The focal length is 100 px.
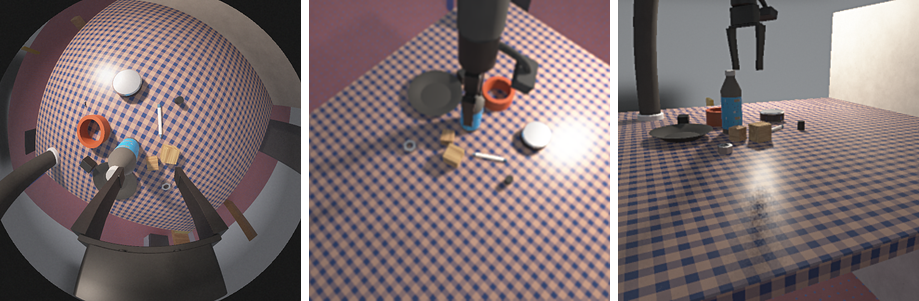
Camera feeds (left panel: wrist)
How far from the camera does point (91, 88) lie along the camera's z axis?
258mm

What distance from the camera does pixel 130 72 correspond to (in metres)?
0.222

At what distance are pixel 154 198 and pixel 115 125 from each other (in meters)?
0.318

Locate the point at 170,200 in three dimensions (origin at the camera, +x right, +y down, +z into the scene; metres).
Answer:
(0.089, 0.221, 0.410)

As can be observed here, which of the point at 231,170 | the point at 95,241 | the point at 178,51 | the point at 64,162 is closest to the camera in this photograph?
the point at 95,241

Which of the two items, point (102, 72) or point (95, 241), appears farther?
point (102, 72)

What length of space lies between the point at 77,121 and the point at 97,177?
0.725 ft

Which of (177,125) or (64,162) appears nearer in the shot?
(177,125)

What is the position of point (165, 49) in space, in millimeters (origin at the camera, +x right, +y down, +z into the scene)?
(51, -336, 222)

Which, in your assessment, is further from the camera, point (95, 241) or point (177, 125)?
point (177, 125)

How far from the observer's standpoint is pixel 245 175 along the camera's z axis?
1.542m

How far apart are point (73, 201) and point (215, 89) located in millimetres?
2626

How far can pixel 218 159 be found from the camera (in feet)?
1.164

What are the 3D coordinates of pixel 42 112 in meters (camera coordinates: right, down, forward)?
(-0.490, -0.175, 0.257)

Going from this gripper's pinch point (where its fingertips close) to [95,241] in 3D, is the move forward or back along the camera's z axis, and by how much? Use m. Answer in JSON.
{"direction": "back", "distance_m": 0.110}

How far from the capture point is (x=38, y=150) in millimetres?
310

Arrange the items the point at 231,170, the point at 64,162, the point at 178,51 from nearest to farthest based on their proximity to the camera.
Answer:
the point at 178,51, the point at 64,162, the point at 231,170

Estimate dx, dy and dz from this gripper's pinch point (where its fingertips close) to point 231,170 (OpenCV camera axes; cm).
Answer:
(38.7, 5.9, 22.5)

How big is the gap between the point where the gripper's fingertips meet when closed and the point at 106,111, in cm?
24.8

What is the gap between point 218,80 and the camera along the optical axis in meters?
0.257

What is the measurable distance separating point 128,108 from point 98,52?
0.260 meters

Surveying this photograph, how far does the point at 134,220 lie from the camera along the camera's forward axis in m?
0.452

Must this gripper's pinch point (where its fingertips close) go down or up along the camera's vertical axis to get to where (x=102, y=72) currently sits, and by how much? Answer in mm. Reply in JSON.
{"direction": "up", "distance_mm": 291}

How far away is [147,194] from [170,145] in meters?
0.223

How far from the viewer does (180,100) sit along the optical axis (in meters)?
0.260

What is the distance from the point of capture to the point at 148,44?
21.3cm

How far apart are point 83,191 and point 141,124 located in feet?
1.323
